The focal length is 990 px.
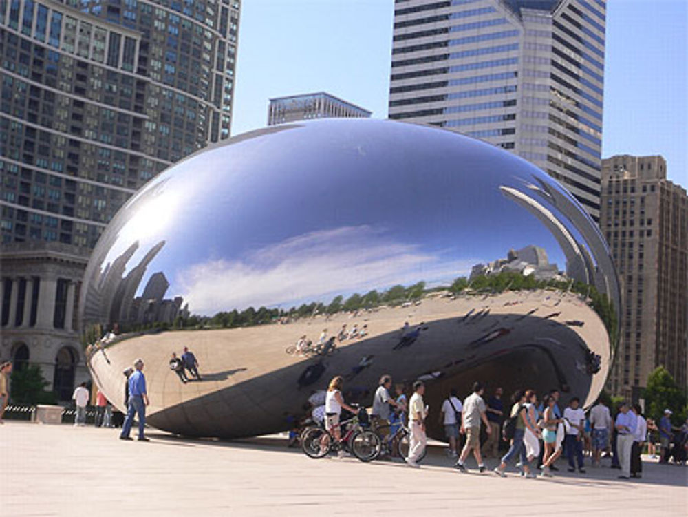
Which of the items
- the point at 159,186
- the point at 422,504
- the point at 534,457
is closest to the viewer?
the point at 422,504

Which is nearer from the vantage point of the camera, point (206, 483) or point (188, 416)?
point (206, 483)

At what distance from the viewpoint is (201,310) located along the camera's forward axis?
55.2ft

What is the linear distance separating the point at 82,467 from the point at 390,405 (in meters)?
6.50

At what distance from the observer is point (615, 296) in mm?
20156

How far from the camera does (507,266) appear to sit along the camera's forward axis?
17406 millimetres

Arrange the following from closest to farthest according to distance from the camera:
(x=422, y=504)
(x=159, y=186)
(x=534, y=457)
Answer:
(x=422, y=504), (x=534, y=457), (x=159, y=186)

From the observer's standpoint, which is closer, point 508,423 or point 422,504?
point 422,504

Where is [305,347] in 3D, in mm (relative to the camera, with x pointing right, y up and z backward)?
(-661, -1521, -16875)

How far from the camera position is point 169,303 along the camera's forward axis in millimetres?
17109

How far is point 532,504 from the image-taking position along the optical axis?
37.5ft

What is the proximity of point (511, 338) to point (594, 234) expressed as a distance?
3359mm

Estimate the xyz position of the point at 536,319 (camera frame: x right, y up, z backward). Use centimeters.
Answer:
(349, -111, -1797)

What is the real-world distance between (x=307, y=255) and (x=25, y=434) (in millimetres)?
6791

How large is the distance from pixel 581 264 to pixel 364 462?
227 inches

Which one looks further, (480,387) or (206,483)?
(480,387)

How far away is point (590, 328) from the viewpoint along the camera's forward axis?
1905 cm

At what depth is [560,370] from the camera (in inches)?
755

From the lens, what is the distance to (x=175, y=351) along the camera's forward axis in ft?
57.0

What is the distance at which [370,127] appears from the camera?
18859mm

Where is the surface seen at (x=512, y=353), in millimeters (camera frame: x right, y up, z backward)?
(3109, -1748, -18266)

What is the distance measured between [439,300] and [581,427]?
5.05 metres

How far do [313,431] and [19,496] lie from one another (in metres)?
8.03
